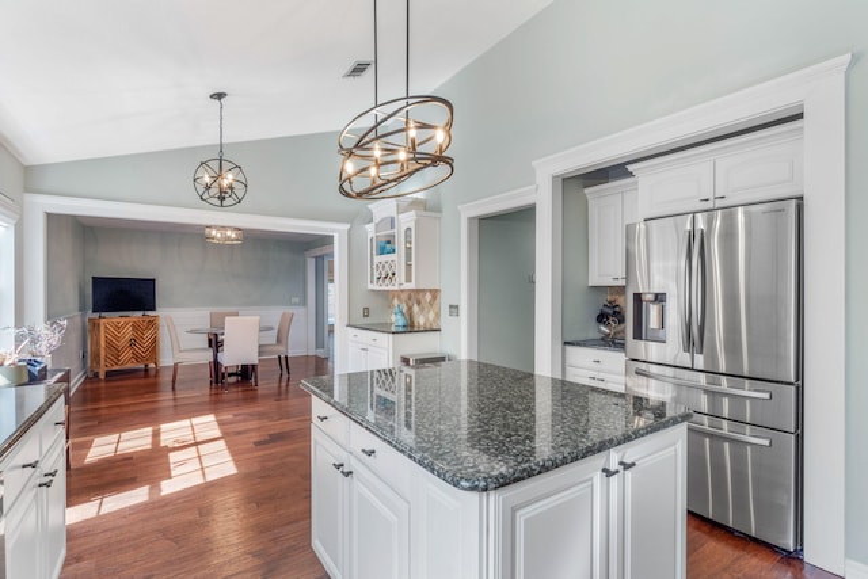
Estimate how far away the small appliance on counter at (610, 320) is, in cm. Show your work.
Edges: (610, 299), (610, 340)
Physical size: about 32.8 cm
Size in the image = 340 - 299 = 41 px
Focal length: about 450 px
Depth = focal length * physical size / size in the image = 450 * 32.8 / 41 = 360.0 cm
